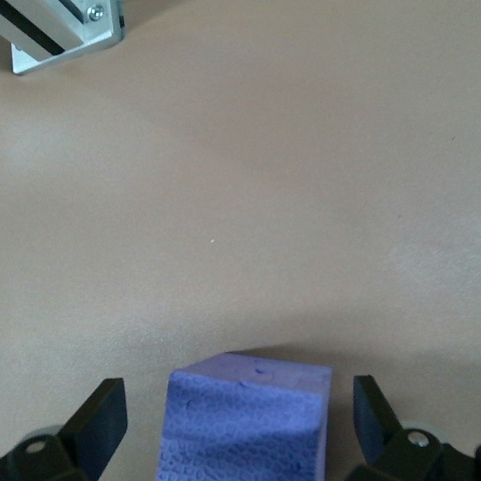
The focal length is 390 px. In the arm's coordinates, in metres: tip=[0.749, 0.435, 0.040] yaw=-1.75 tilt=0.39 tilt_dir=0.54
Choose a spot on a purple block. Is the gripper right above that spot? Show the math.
Purple block: at (245, 420)
Going straight down, the gripper lands at: (240, 383)
Offset right in the image ~ 0.009 m
Offset up in the image ~ -0.009 m
Image right, in the arm's axes = (cos(yaw), sin(yaw)) = (cos(-1.75), sin(-1.75)) = (-0.178, -0.984)
Image up, in the arm's axes = (-sin(yaw), cos(yaw)) = (0.984, -0.178)
Move = offset right * image right + offset up * image up = 0.009 * (-0.178, -0.984) + (-0.009) * (0.984, -0.178) = (-0.010, -0.007) m
New position = tip + move = (0.749, 0.435) + (-0.010, -0.007) = (0.739, 0.428) m
Distance to move = sqrt((-0.010)**2 + (-0.007)**2) = 0.012 m
Lined up (within 0.02 m)? 0.012 < 0.02, so yes
